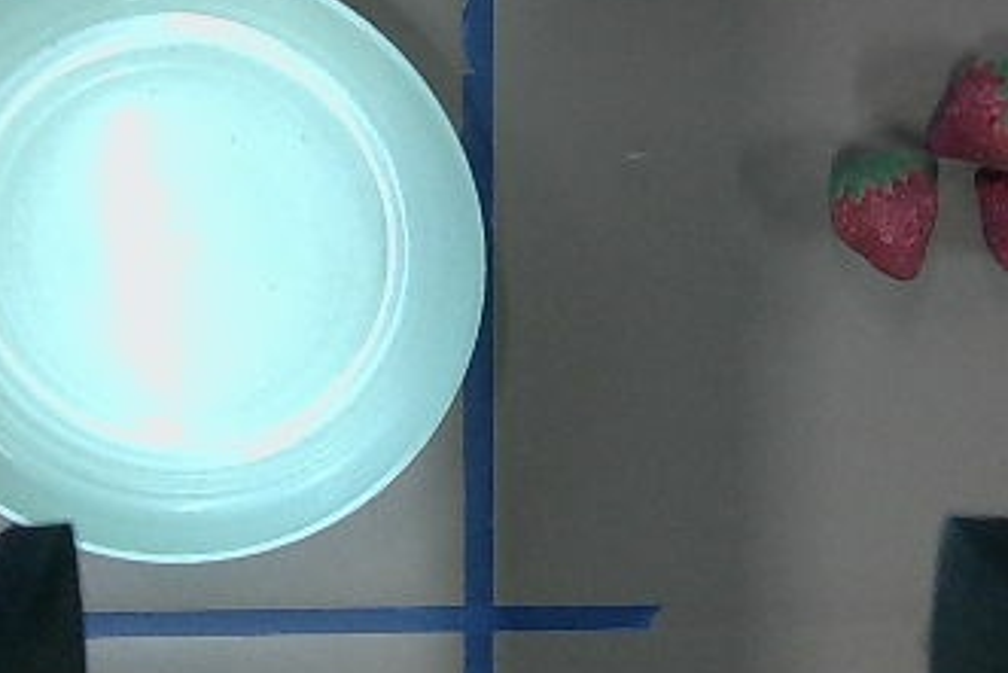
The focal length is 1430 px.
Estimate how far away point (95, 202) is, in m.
0.455
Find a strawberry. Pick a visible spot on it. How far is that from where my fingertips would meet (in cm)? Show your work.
Where the fingertips would meet: pixel (504, 562), depth ≈ 15.9 cm
Strawberry: pixel (881, 190), depth ≈ 43.3 cm
Forward = object depth - fingertip depth = 43.3 - 15.9 = 27.4 cm
Right of the fingertips ≈ 13.4 cm
Down from the fingertips ≈ -4.7 cm
Straight-line distance = √(forward² + right² + down²) = √(27.4² + 13.4² + (-4.7)²) = 30.9 cm
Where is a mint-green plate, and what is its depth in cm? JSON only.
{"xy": [165, 251], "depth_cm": 45.9}
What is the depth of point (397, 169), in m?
0.447
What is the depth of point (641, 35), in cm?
44.8
